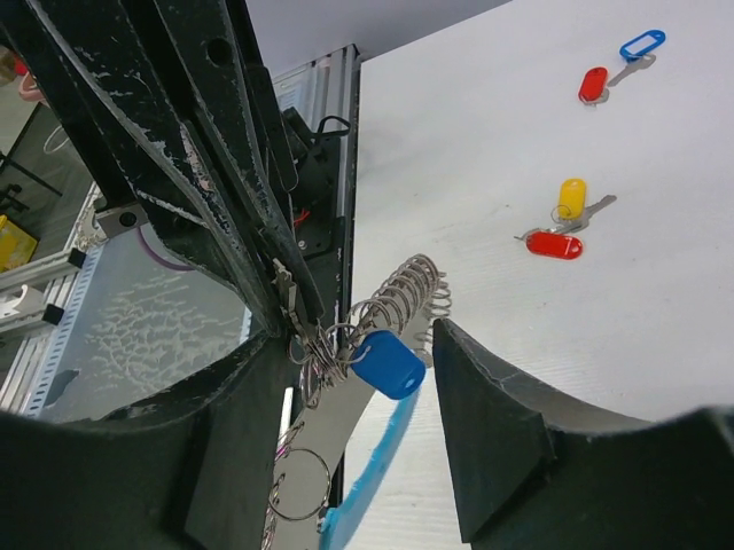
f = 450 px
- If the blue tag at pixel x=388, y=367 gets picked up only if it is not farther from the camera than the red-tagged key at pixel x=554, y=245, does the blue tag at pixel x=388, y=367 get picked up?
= yes
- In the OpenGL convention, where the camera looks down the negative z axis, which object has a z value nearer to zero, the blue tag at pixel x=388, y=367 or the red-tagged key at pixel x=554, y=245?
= the blue tag
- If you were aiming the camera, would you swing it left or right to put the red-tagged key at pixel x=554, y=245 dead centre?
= right
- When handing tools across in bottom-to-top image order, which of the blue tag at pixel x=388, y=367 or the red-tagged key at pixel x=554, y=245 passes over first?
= the blue tag
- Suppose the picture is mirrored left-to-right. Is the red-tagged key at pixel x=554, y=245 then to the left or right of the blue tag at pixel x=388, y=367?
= left
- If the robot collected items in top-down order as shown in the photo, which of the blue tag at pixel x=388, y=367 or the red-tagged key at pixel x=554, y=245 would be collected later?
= the blue tag
